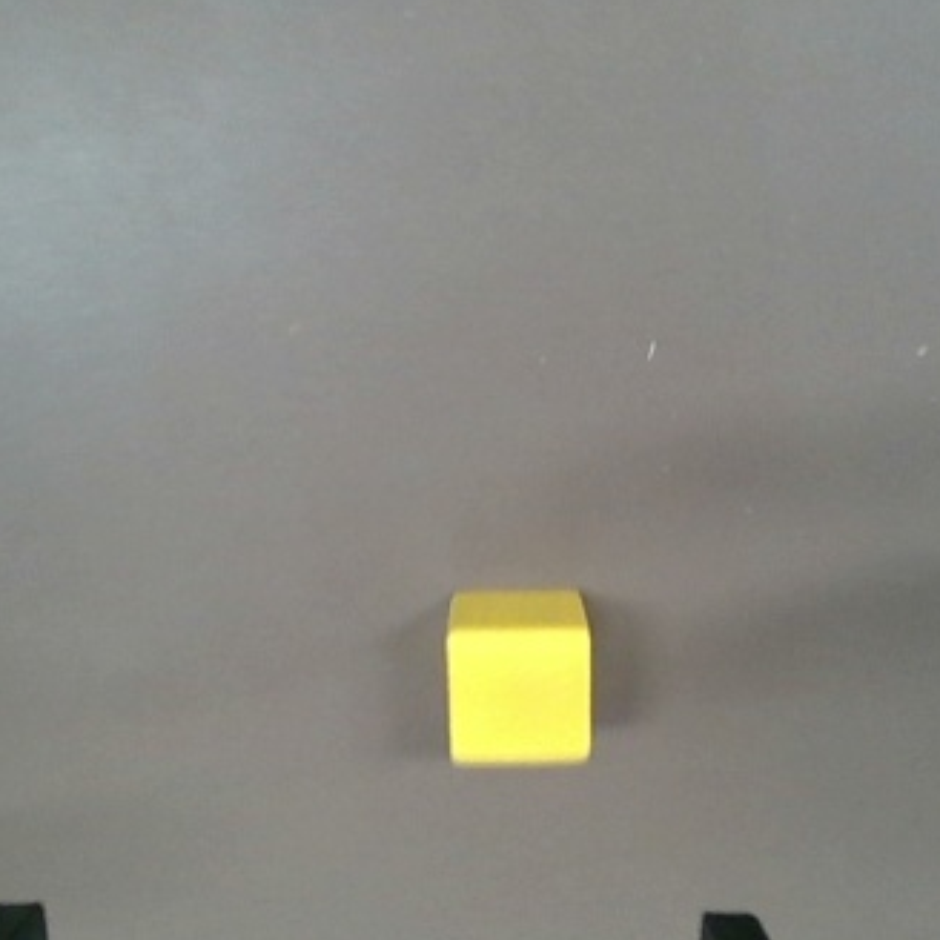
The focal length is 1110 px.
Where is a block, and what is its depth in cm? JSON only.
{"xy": [517, 646], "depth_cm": 38.2}
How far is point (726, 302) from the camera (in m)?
0.41
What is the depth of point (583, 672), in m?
0.38
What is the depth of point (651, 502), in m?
0.42
